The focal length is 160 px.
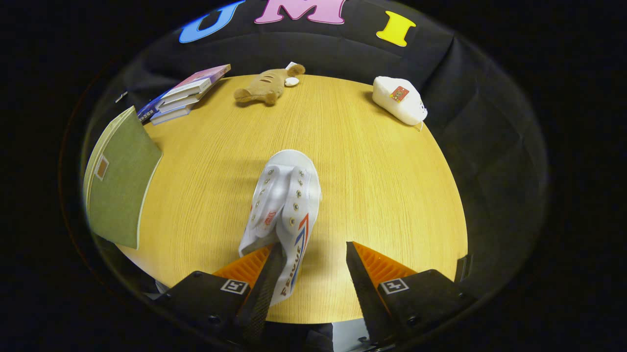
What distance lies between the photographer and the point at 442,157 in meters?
0.351

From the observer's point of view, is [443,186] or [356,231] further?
[443,186]

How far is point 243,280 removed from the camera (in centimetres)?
7.6

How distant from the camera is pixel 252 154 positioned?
0.904 ft

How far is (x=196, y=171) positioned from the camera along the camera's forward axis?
246mm

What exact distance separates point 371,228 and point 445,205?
0.205 meters

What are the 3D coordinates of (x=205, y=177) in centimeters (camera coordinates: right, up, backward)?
(-20.6, 1.1, -24.4)

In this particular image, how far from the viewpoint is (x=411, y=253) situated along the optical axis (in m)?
0.211

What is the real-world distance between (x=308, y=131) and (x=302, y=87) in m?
0.248

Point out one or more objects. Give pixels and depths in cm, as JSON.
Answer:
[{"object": "round wooden tabletop", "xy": [381, 195], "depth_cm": 26.0}]

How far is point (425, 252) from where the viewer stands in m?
0.214

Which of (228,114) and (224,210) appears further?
(228,114)

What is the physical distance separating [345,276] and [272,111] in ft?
1.345

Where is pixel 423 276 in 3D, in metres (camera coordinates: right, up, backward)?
(0.064, -0.066, -0.064)

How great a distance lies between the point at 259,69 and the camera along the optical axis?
0.493 meters

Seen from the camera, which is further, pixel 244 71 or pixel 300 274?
pixel 244 71

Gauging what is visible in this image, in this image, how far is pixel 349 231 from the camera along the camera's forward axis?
22.5 centimetres

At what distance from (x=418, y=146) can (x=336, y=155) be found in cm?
23.6
